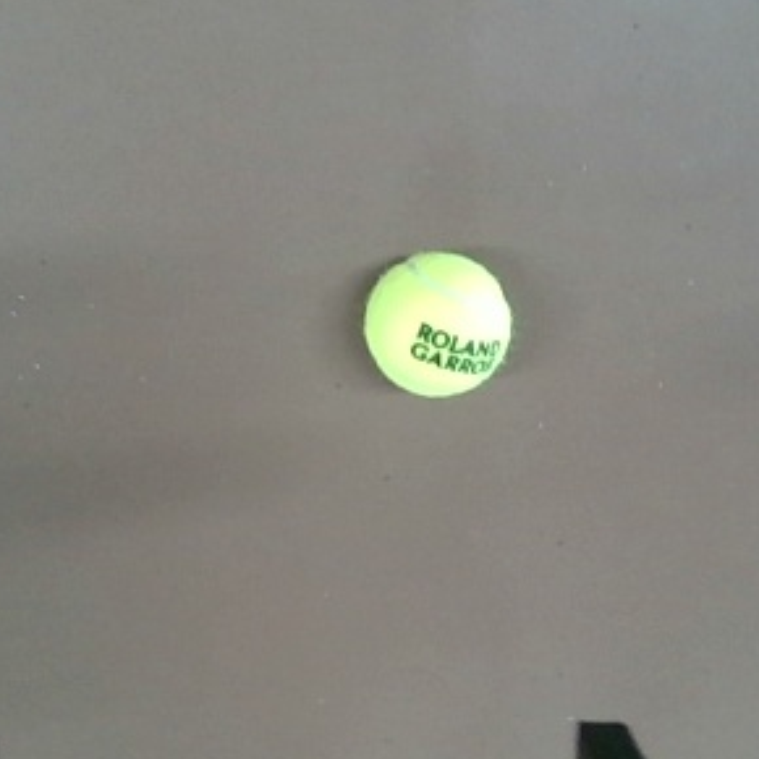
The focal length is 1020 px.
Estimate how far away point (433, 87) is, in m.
0.486
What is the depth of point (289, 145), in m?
0.492
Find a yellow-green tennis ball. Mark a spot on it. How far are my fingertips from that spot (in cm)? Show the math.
Where the fingertips would meet: at (289, 753), depth ≈ 16.4 cm
Yellow-green tennis ball: at (435, 317), depth ≈ 45.2 cm
Ahead = object depth - fingertip depth = 45.2 - 16.4 = 28.8 cm
Right of the fingertips ≈ 4.7 cm
Down from the fingertips ≈ -8.5 cm
Straight-line distance = √(ahead² + right² + down²) = √(28.8² + 4.7² + (-8.5)²) = 30.4 cm
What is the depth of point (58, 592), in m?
0.556
